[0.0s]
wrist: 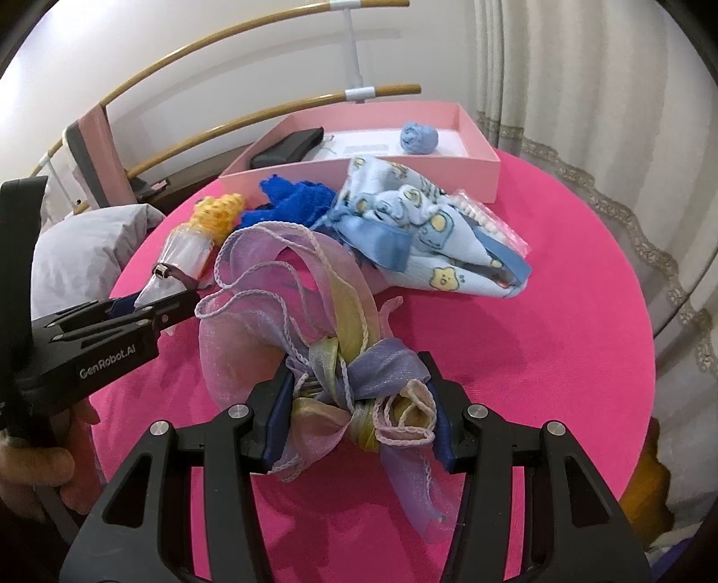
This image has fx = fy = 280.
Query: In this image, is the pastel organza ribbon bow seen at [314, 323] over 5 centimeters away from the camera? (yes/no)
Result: yes
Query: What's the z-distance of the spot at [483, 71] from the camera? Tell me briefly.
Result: 101.0 centimeters.
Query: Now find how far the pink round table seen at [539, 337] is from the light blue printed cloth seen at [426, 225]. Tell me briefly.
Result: 10.5 centimeters or so.
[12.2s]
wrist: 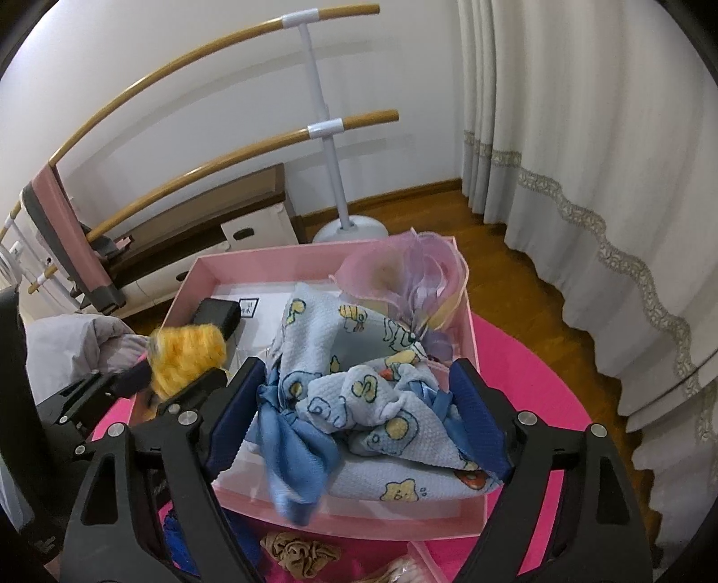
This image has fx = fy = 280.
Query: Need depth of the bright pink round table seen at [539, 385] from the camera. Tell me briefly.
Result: 18.2 centimeters, roughly.
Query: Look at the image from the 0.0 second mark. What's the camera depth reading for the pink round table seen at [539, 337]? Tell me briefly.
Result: Somewhere near 14.7 centimeters.
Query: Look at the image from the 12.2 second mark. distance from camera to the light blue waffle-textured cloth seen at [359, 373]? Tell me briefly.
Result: Depth: 10.0 centimeters.
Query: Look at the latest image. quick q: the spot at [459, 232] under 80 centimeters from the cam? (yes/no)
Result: no
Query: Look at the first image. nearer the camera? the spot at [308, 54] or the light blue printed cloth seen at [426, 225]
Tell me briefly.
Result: It looks like the light blue printed cloth seen at [426, 225] is nearer.
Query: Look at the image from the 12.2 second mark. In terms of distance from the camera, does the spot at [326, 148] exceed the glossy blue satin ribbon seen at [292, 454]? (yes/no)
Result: yes
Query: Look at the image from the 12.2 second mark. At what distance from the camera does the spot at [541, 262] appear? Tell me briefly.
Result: Depth: 100.9 centimeters.
